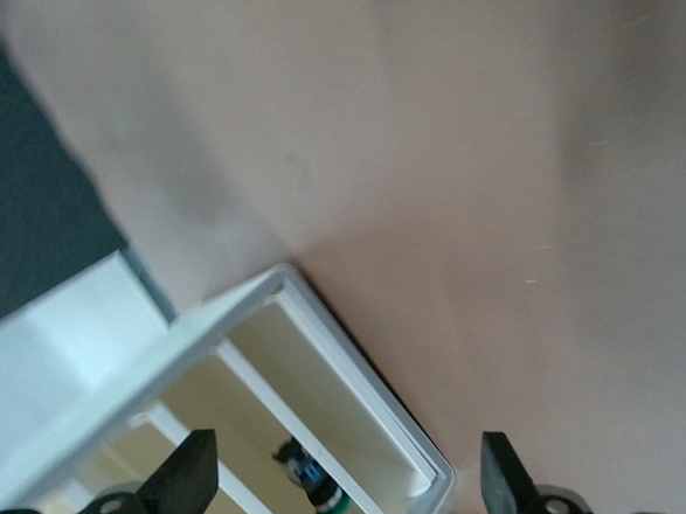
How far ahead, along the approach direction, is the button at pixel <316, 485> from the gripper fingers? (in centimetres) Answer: 22.9
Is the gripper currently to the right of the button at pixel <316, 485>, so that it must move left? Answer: yes
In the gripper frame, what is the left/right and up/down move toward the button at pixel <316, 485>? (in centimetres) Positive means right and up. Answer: -4.5, -13.8
